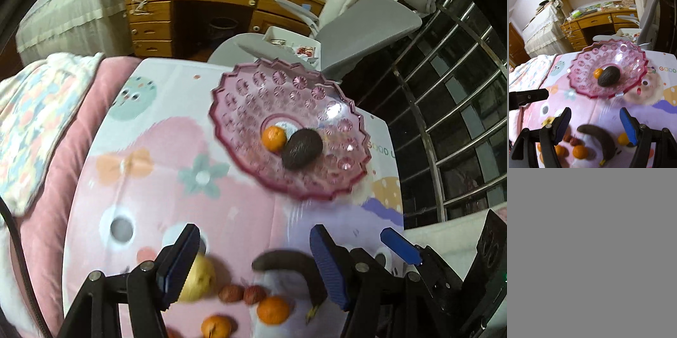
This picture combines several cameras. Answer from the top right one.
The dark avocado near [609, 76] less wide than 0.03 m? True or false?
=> false
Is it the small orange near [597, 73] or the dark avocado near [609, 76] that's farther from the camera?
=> the small orange
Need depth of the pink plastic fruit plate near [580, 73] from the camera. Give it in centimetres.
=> around 31.7 cm
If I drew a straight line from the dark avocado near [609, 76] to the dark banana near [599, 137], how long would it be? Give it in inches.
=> around 6.7 in
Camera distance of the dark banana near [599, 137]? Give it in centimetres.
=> around 18.8 cm
